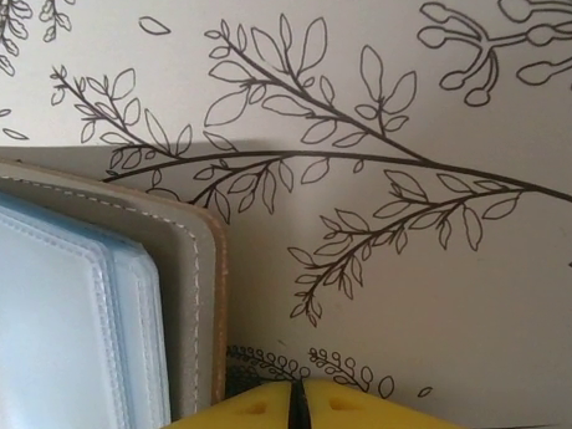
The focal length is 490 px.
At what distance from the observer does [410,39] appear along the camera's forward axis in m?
0.069

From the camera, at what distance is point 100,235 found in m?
0.083

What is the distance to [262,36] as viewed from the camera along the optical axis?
0.246ft

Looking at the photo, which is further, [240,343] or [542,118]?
[240,343]

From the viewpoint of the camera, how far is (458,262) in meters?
0.077

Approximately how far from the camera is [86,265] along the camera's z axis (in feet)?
0.262

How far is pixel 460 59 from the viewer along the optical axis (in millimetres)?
68

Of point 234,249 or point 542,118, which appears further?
point 234,249

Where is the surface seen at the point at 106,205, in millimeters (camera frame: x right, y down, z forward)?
(-31, -2, 85)

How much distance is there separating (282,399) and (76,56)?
0.069 meters

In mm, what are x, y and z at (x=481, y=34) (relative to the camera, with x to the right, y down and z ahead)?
(27, -25, 66)

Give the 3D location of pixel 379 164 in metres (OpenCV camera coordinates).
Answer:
(0.015, -0.008, 0.076)

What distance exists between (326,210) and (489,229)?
1.01 inches

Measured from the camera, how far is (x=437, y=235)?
0.252 feet

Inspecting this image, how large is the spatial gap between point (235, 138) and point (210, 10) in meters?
0.020

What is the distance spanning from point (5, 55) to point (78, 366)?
59mm

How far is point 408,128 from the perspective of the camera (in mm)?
73

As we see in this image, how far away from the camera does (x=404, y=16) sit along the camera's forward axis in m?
0.068

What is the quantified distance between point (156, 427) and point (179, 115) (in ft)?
0.181

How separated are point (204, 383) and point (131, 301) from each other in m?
0.021
